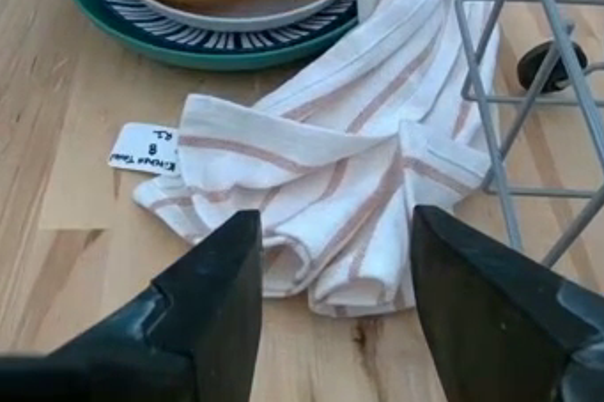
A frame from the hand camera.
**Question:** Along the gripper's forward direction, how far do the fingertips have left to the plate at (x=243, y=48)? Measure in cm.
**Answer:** Approx. 28 cm.

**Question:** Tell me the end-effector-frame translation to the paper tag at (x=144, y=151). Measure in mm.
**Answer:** You'd move 97 mm to the left, 77 mm down and 243 mm forward.

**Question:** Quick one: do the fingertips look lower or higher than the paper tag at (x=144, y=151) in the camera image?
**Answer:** In the camera image, the fingertips appear lower than the paper tag at (x=144, y=151).

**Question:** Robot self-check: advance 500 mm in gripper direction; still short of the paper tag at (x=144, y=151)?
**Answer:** nope

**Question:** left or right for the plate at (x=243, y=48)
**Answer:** That's left.

